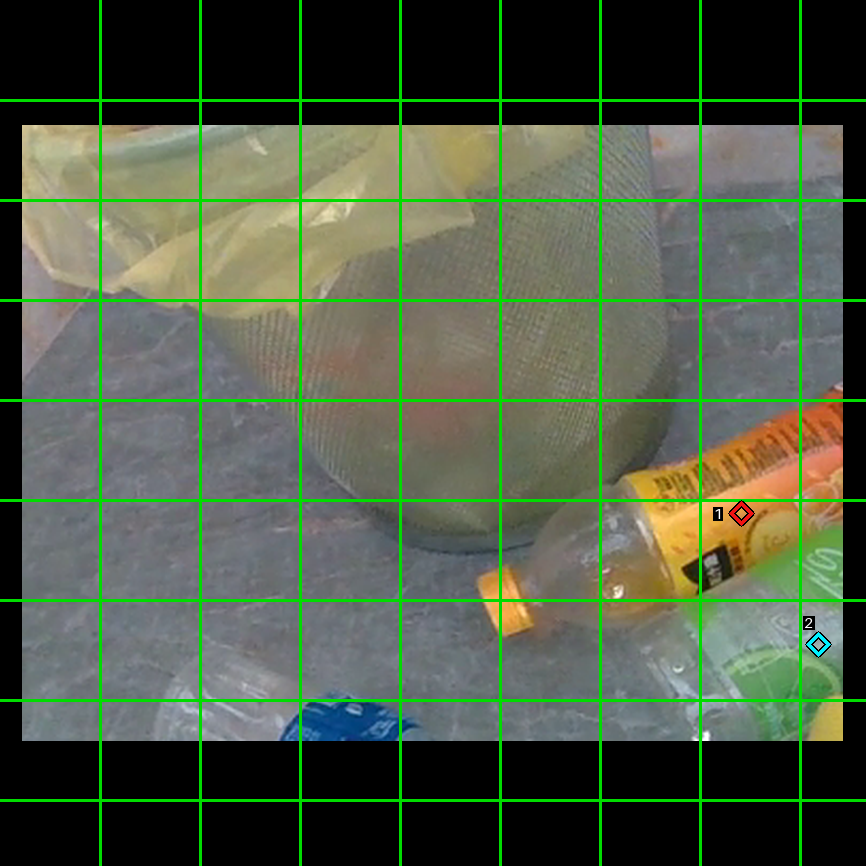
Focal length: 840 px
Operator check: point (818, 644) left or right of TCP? Right.
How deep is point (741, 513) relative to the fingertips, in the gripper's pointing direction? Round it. About 23 cm.
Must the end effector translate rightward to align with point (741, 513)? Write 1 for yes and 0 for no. 1
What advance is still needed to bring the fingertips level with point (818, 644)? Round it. About 17 cm.
